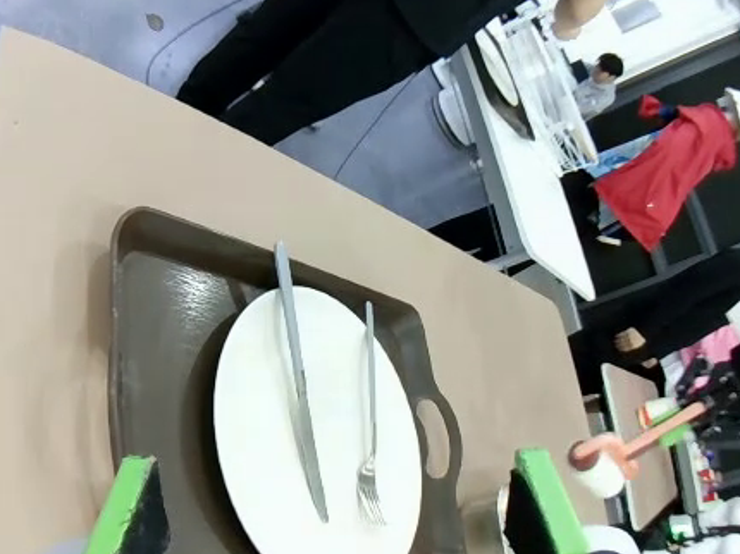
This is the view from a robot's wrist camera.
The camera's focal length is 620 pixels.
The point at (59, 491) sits 302 mm from the camera.
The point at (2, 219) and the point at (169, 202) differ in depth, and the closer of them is the point at (2, 219).
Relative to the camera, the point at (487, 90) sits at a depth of 1501 mm.
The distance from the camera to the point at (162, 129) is 474 mm.
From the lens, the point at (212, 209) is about 494 mm away.
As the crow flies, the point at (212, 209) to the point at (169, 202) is 47 mm.
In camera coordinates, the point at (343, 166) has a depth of 2559 mm.
